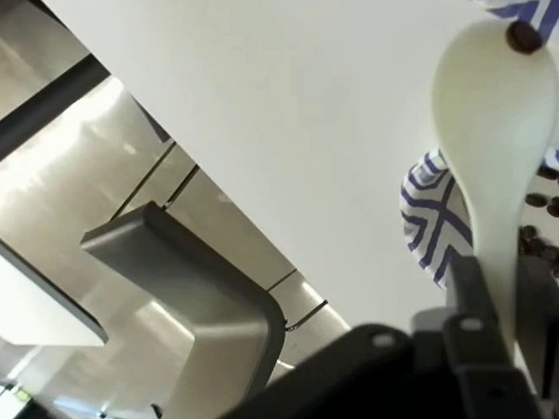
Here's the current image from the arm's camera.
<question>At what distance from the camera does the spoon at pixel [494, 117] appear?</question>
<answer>17.0 cm</answer>
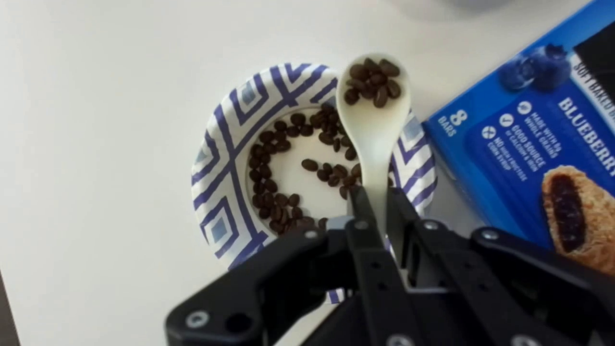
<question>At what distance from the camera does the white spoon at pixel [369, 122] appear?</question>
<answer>17.6 cm</answer>
